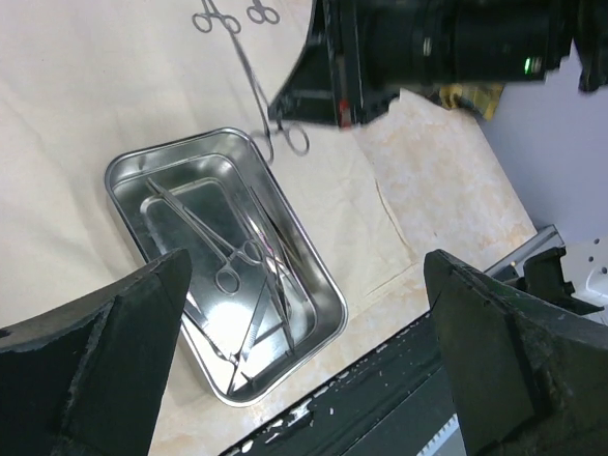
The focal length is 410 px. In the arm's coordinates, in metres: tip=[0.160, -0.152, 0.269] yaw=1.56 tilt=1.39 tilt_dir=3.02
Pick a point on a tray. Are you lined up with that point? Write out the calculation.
Tray: at (215, 171)
Going straight down, the gripper lands at: (161, 352)
Error right in the image ≈ 0.025 m
Error up in the image ≈ 0.191 m
Image right, in the arm's axes = (cos(yaw), sin(yaw)) = (cos(1.56), sin(1.56)) = (0.011, 1.000)
Image up, in the arm's axes = (-sin(yaw), cos(yaw)) = (-1.000, 0.011)
Move = error right × image right + error up × image up = 0.025 × (0.011, 1.000) + 0.191 × (-1.000, 0.011) = (-0.191, 0.027) m
Target = tip + move = (0.160, -0.152) + (-0.191, 0.027) = (-0.031, -0.125) m
Length of the move = √((-0.191)² + 0.027²) = 0.193 m
Lined up (within 0.02 m)? 0.193 ≥ 0.02, so no
